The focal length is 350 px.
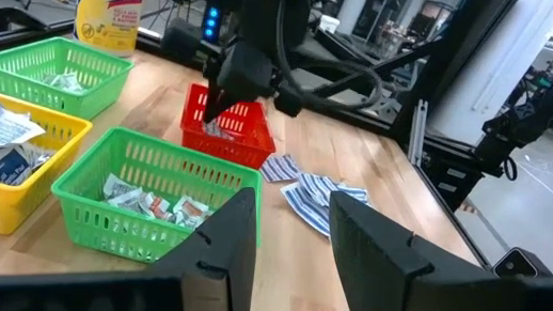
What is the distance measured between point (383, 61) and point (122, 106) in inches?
21.57

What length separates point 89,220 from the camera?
26.2cm

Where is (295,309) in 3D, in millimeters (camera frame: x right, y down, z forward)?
(16, 138, 314)

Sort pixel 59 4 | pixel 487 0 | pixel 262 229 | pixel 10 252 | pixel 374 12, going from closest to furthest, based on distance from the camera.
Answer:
pixel 10 252, pixel 262 229, pixel 487 0, pixel 59 4, pixel 374 12

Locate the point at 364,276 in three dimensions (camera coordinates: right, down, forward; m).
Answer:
(0.020, 0.028, 0.081)

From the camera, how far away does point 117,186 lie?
0.336 meters

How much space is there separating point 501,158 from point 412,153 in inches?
9.45

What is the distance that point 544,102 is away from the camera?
0.731 meters

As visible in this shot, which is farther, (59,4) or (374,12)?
(374,12)

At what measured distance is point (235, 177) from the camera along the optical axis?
363mm

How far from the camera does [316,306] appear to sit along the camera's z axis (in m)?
0.326

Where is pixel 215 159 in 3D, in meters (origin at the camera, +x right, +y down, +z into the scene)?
(-0.063, 0.004, 0.353)

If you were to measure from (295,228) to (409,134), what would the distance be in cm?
48.8

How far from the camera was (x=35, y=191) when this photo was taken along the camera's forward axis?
10.47 inches

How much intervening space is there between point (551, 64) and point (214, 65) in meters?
3.472

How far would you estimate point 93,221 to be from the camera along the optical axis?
0.262 m

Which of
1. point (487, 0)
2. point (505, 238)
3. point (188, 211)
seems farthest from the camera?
point (505, 238)

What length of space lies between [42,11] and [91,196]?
9.890ft

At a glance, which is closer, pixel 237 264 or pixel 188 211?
pixel 237 264

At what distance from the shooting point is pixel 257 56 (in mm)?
337

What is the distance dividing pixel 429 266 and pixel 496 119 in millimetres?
893

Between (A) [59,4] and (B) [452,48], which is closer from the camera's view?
(B) [452,48]

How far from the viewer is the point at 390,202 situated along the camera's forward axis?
1.793 feet
